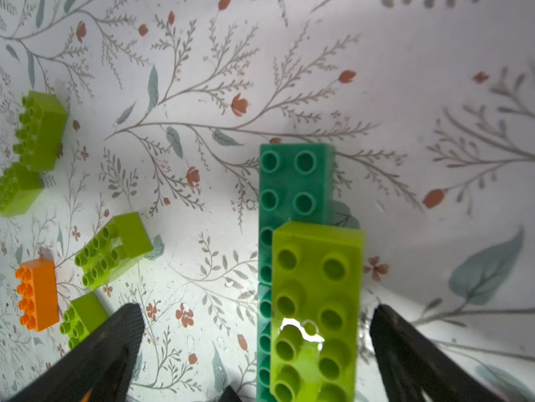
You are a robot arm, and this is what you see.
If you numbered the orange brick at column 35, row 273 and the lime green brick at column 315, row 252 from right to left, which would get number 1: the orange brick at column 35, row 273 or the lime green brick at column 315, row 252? the lime green brick
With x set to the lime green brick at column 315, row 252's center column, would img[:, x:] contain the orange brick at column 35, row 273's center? no
